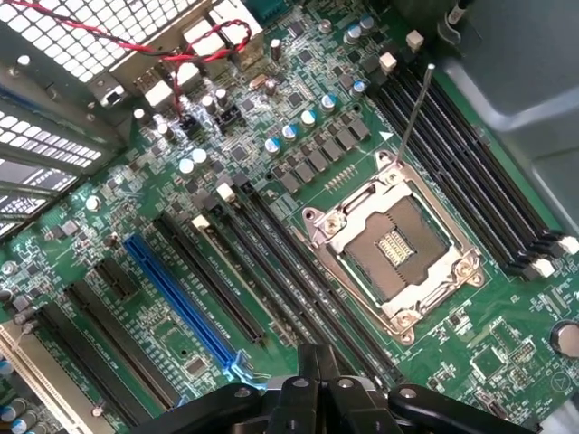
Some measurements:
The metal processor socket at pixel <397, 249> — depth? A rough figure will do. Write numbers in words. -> two hundred fourteen millimetres
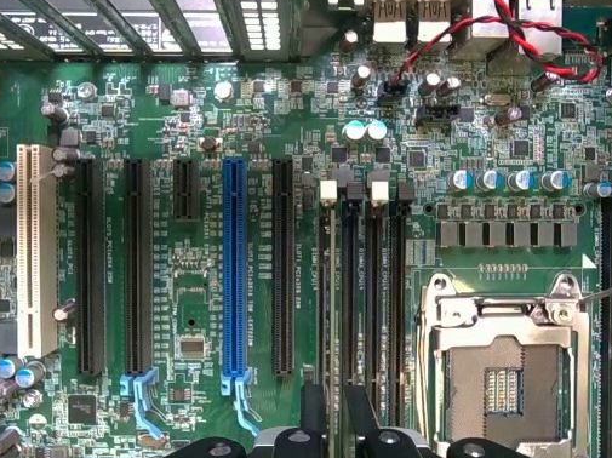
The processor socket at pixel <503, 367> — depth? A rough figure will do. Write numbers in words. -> two hundred nine millimetres
